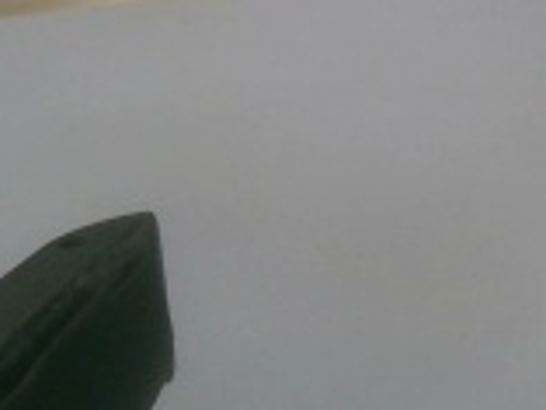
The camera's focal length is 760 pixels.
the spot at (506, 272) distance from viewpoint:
8.8 in.
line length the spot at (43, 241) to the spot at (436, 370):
5.1 in.
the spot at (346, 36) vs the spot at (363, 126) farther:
The spot at (346, 36).
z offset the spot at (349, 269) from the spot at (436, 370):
1.4 in.
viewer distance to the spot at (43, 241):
10.0 in.
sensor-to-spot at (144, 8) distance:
15.8 in.
